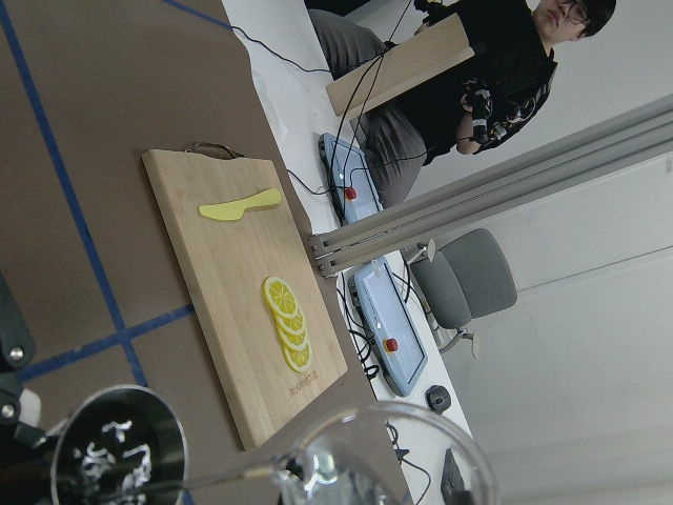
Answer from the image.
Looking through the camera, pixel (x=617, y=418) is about 244 cm away.
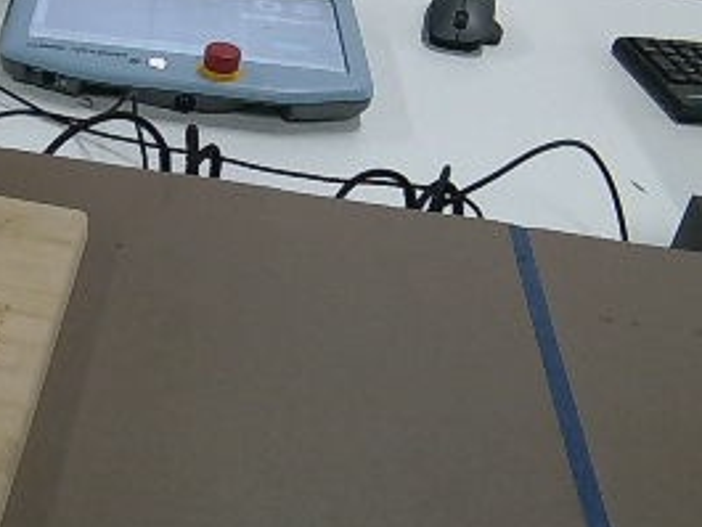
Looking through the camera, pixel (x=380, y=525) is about 50 cm away.
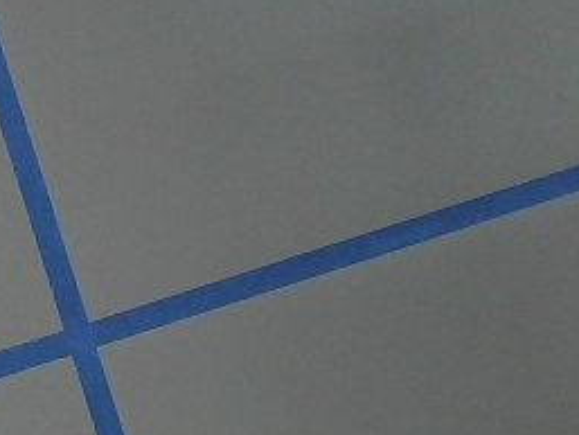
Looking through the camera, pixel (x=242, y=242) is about 40 cm away.
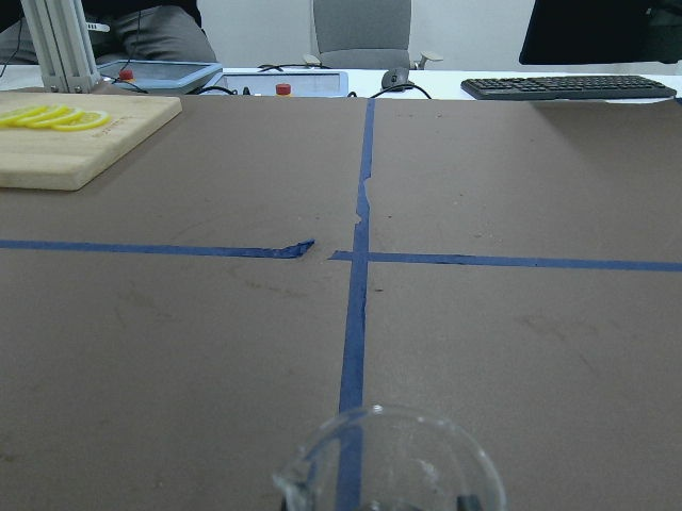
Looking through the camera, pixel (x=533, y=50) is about 69 cm away.
